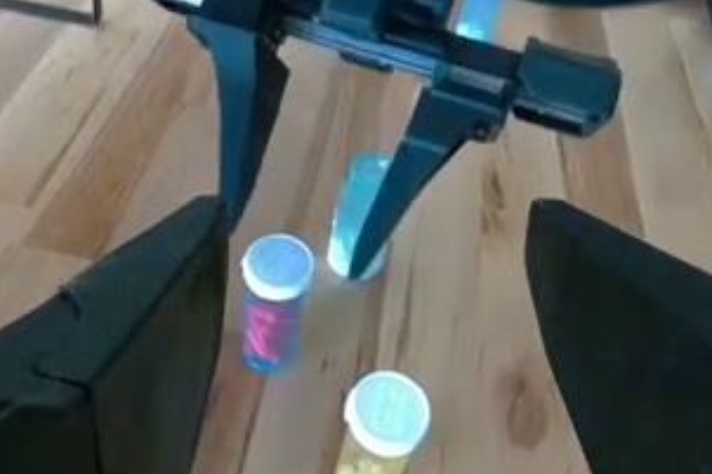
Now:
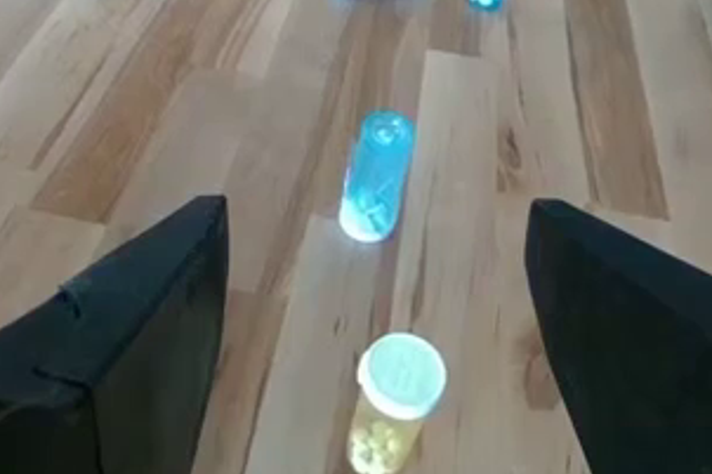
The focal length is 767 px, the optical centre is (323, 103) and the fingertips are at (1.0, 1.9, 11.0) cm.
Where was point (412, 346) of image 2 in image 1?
[398, 384]
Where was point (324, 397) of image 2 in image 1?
[311, 436]
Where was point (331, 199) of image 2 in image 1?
[319, 238]
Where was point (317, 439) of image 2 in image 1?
out of view
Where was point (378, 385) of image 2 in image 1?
[364, 422]
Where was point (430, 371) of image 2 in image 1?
[415, 408]
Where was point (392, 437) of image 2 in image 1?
out of view
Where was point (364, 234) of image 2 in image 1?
[351, 274]
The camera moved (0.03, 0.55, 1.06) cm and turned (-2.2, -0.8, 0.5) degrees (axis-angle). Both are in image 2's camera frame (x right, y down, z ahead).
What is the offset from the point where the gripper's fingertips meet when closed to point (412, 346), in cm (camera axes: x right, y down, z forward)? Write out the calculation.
In image 1: (398, 384)
Lens distortion: small
Without the rotation = (398, 384) rotated by (2.2, 0.8, -0.5) degrees = (410, 351)
Parallax in y = 351 − 346 = 5 px, too small to triangulate
Depth ≈ 24.6 cm
Right of the camera = (x − centre x) × depth / focal length = (412 − 323) × 24.6 / 767 = 2.9 cm
Down from the camera = (y − centre y) × depth / focal length = (346 − 103) × 24.6 / 767 = 7.8 cm
From the fingertips = (right, down, depth) − fingertips = (2.9, 7.8, 24.6) − (1.0, 1.9, 11.0) = (1.9, 5.9, 13.6) cm
Between the fingers? no
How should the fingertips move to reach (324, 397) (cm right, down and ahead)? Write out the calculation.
In image 1: (311, 436)
Lens distortion: small
Without the rotation = (311, 436) rotated by (2.2, 0.8, -0.5) degrees = (325, 402)
Parallax in y = 402 − 397 = 5 px, too small to triangulate
Depth ≈ 29.2 cm
Right of the camera = (x − centre x) × depth / focal length = (324 − 323) × 29.2 / 767 = 0.0 cm
Down from the camera = (y − centre y) × depth / focal length = (397 − 103) × 29.2 / 767 = 11.2 cm
From the fingertips = (right, down, depth) − fingertips = (0.0, 11.2, 29.2) − (1.0, 1.9, 11.0) = (-1.0, 9.3, 18.2) cm
Between the fingers? no
